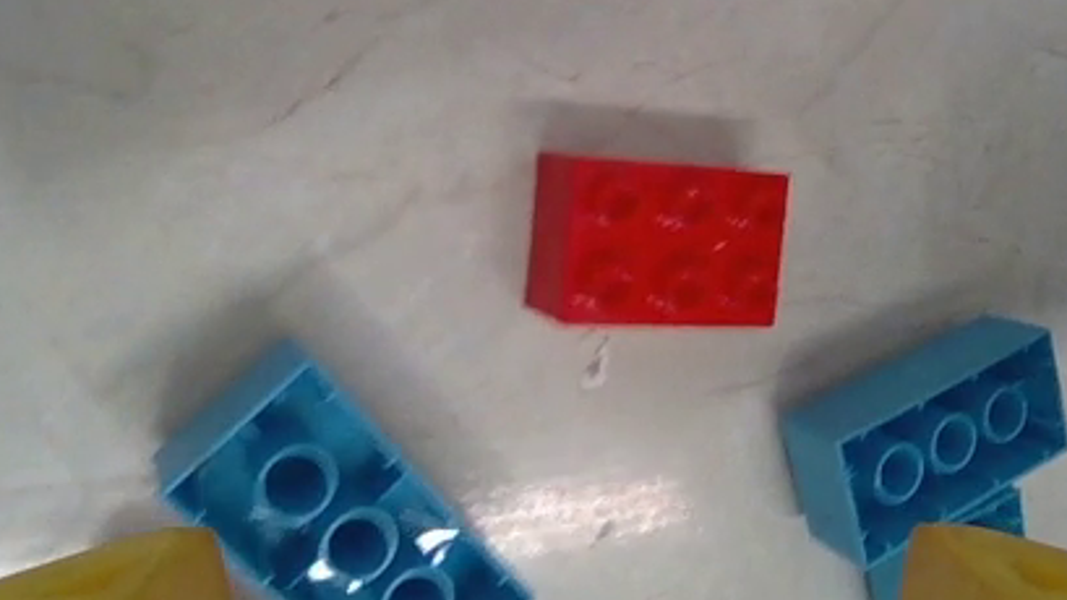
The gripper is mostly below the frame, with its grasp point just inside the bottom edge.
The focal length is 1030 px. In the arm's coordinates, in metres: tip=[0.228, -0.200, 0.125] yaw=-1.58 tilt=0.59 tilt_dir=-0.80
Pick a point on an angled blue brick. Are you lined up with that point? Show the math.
Angled blue brick: at (345, 528)
Going straight down, the gripper lands at: (334, 383)
Error right in the image ≈ 0.002 m
Error up in the image ≈ -0.027 m
Image right, in the arm's axes = (cos(yaw), sin(yaw)) = (cos(-1.58), sin(-1.58)) = (-0.009, -1.000)
Image up, in the arm's axes = (-sin(yaw), cos(yaw)) = (1.000, -0.009)
Move = error right · image right + error up · image up = 0.002 · (-0.009, -1.000) + (-0.027) · (1.000, -0.009) = (-0.027, -0.002) m
Goal = tip + move = (0.228, -0.200) + (-0.027, -0.002) = (0.201, -0.202) m
Length of the move = √((-0.027)² + (-0.002)²) = 0.027 m
Lined up (within 0.02 m)? 0.027 ≥ 0.02, so no
